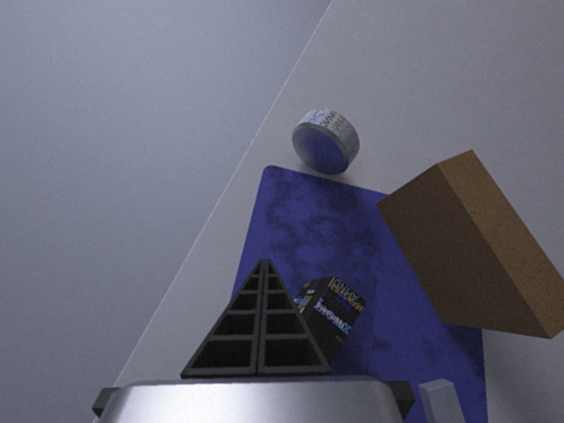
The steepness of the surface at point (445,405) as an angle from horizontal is 0°.
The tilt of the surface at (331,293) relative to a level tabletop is 1°.
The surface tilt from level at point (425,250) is 90°.
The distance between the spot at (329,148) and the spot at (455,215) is 148 mm.
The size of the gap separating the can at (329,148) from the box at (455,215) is 64 mm.
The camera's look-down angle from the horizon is 70°.
